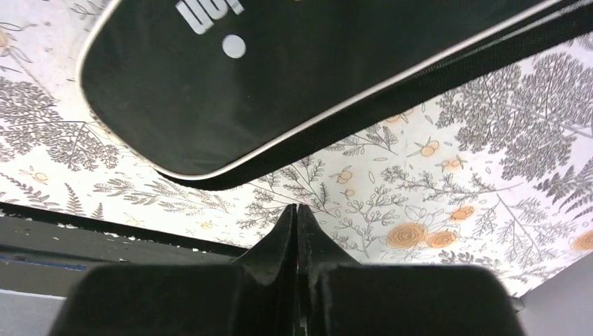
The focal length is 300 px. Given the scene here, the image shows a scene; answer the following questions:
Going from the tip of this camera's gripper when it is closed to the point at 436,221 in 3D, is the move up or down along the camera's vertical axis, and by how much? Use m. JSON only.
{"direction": "down", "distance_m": 0.030}

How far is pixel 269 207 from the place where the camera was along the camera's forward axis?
0.861 ft

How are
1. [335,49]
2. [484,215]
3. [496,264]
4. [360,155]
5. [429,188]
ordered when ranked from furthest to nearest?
[496,264]
[484,215]
[429,188]
[360,155]
[335,49]

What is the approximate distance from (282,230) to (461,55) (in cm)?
14.3

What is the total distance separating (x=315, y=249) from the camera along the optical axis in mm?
86

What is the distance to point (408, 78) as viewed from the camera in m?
0.174

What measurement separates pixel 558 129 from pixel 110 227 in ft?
1.235

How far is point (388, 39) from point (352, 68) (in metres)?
0.022

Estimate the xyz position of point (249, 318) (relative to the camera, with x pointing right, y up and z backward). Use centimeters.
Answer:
(-0.6, -1.8, -3.6)

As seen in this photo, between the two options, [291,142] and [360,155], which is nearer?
[291,142]

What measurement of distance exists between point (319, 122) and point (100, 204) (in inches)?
7.63

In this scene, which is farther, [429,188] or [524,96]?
[429,188]

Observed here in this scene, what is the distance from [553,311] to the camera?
38.7cm

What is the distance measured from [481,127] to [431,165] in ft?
0.148

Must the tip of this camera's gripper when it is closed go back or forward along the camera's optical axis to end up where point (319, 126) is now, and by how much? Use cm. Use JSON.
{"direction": "forward", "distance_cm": 5.1}

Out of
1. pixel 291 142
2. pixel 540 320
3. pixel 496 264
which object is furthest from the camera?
pixel 540 320

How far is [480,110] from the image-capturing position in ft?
0.701

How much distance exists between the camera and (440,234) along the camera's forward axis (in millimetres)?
303

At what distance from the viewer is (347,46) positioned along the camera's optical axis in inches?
5.92

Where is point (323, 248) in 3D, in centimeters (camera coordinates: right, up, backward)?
(0.7, -2.2, -8.8)

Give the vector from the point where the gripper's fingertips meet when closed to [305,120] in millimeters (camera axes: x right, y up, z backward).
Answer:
(5, 48, -28)

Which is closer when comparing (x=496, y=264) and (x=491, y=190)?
(x=491, y=190)

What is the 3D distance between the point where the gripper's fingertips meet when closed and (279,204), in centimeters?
11.3

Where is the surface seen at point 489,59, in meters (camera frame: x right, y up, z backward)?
(0.113, 0.067, -0.179)

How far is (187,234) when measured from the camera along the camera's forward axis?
277 mm

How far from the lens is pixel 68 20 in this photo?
161 mm

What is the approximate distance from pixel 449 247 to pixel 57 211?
370 millimetres
